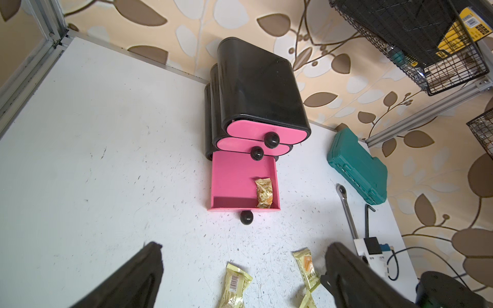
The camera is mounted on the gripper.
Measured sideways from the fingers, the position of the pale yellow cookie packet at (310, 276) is 0.156 m to the right.
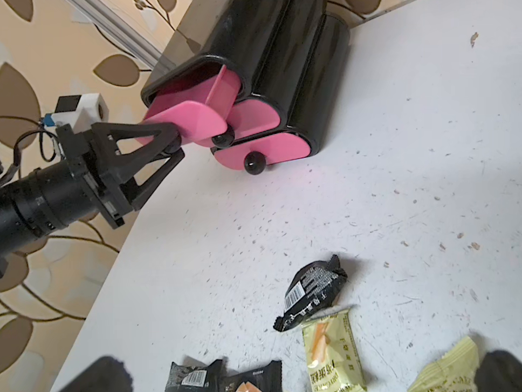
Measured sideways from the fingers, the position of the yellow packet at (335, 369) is 0.032 m to the right.
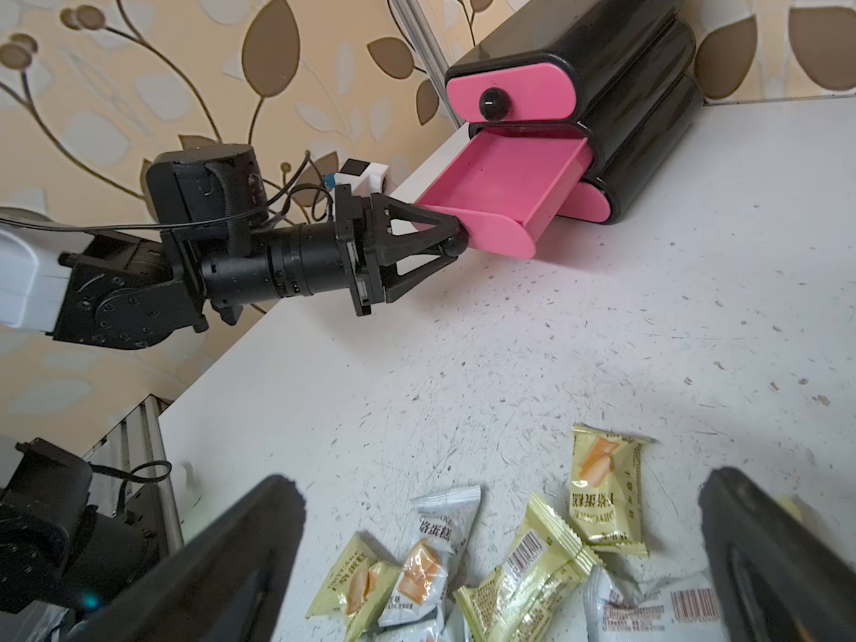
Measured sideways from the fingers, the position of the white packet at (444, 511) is 0.037 m to the left.
